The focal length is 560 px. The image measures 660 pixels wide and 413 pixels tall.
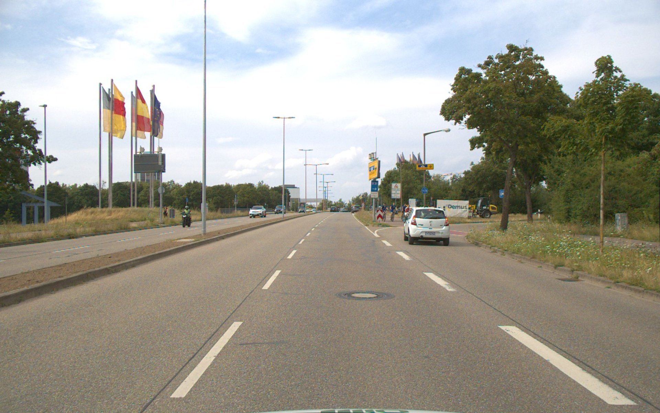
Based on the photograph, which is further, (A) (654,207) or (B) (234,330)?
(A) (654,207)

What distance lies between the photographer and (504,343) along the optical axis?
6.25 meters

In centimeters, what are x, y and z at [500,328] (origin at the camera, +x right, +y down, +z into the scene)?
(208, 150, 699)

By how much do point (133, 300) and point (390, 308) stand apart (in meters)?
4.14

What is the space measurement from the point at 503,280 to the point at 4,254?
18.3 m

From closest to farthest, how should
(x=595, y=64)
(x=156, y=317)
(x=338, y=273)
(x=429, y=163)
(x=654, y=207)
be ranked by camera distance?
(x=156, y=317) → (x=338, y=273) → (x=595, y=64) → (x=654, y=207) → (x=429, y=163)

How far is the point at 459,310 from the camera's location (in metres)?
8.35

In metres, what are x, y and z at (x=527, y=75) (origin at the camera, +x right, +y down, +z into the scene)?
(8.95, -5.67, 25.92)

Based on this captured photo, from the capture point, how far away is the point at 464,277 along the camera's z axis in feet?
40.5

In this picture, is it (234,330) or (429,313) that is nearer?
(234,330)

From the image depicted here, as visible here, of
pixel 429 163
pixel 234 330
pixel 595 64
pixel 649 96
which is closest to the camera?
pixel 234 330

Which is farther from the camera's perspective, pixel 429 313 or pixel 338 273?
pixel 338 273

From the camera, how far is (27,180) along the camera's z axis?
4647 cm

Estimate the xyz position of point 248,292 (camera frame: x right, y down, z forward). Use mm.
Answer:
(-1569, 1527, 10003)

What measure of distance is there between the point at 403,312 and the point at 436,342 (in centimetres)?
184

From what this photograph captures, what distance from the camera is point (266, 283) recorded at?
11047 millimetres

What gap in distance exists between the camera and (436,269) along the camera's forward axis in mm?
14091

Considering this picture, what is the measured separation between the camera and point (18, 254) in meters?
20.7

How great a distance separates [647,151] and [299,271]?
71.5ft

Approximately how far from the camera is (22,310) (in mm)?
8015

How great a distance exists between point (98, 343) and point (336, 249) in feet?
47.0

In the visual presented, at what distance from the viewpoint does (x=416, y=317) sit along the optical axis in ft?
25.5

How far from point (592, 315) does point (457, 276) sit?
4746 mm
